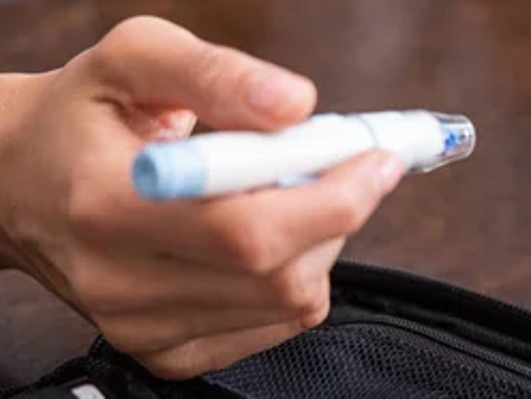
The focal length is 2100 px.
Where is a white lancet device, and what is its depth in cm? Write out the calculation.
Pixel: (296, 153)
Edge pixels: (133, 174), (472, 127)
Size in the image = √((472 - 133)² + (174 - 127)²) = 342 px
True size ≈ 9.8 cm
Distance from the camera = focal length · true size / size in the image = 2100 · 9.8 / 342 = 60.2 cm
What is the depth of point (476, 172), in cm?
90.2
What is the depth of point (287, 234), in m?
0.60
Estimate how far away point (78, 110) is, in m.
0.64
